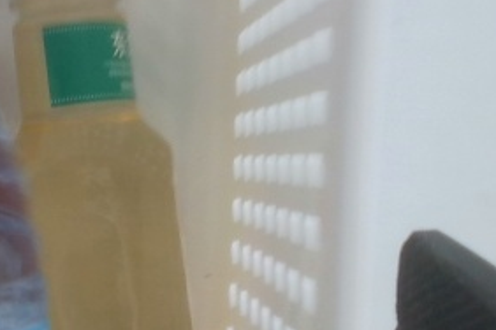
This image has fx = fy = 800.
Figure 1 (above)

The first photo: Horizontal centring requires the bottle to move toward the right.
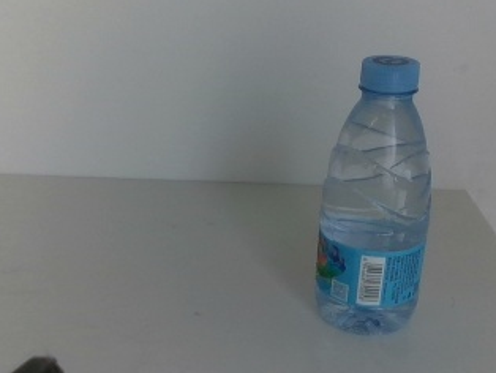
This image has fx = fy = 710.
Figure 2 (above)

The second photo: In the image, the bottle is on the right.
